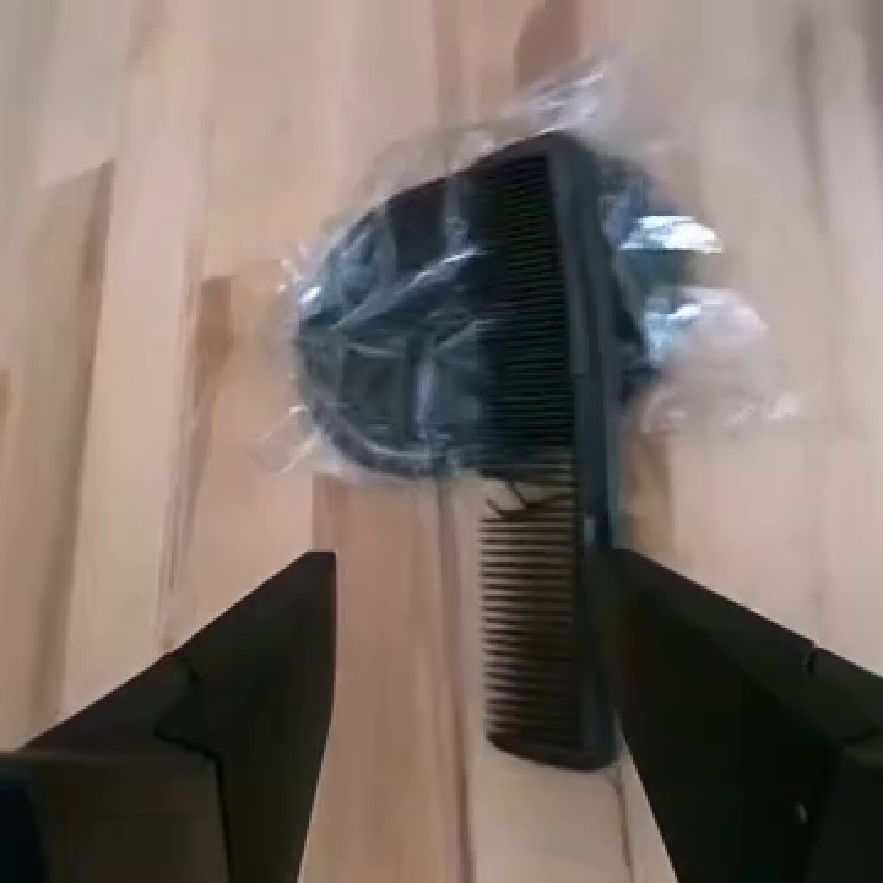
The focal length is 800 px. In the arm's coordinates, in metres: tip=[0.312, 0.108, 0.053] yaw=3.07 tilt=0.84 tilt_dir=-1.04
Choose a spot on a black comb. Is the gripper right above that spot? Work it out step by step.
Black comb: pixel (548, 467)
Going straight down, the gripper lands at: (620, 613)
Offset right in the image ≈ -0.008 m
Offset up in the image ≈ 0.028 m
Image right, in the arm's axes = (cos(yaw), sin(yaw)) = (cos(3.07), sin(3.07)) = (-0.997, 0.072)
Image up, in the arm's axes = (-sin(yaw), cos(yaw)) = (-0.072, -0.997)
Move = offset right · image right + offset up · image up = -0.008 · (-0.997, 0.072) + 0.028 · (-0.072, -0.997) = (0.006, -0.028) m
New position = tip + move = (0.312, 0.108) + (0.006, -0.028) = (0.318, 0.080) m
Length of the move = √(0.006² + (-0.028)²) = 0.029 m
Lined up (within 0.02 m)? 0.029 ≥ 0.02, so no
